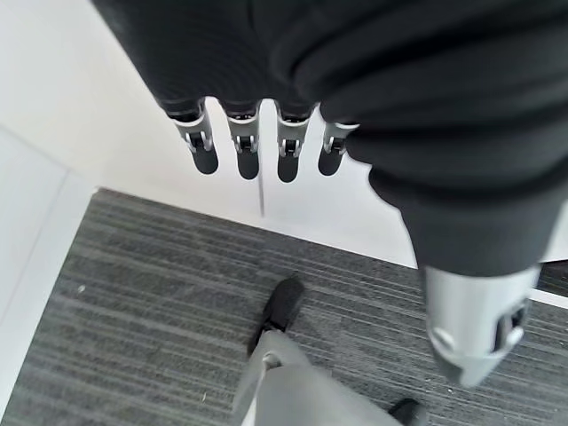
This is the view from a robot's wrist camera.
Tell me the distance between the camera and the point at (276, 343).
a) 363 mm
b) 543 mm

a)

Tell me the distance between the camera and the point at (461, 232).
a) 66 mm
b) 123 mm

a)

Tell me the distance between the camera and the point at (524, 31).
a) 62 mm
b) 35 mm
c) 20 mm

b)

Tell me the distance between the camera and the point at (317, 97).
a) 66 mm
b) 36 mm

a)

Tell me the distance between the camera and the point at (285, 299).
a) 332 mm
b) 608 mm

b)

